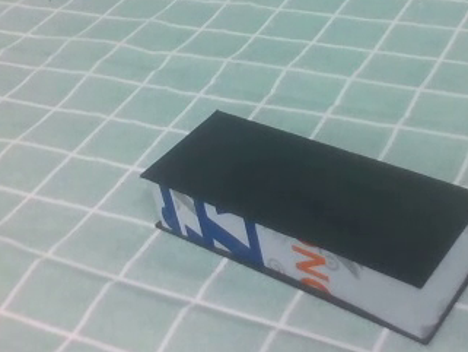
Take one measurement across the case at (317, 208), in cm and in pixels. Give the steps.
Actual size: about 7.4 cm
Edge pixels: (285, 282), (343, 150)
Apparent size = sqrt((343 - 285)^2 + (282 - 150)^2) = 144 px
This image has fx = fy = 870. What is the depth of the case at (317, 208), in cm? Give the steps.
Depth = focal length * actual size / apparent size = 870 * 7.4 / 144 = 44.7 cm
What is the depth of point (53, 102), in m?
0.611
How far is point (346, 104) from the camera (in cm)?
56.2
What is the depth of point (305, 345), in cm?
40.6
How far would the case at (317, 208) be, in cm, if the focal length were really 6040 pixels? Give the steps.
Depth = focal length * actual size / apparent size = 6040 * 7.4 / 144 = 310.4 cm
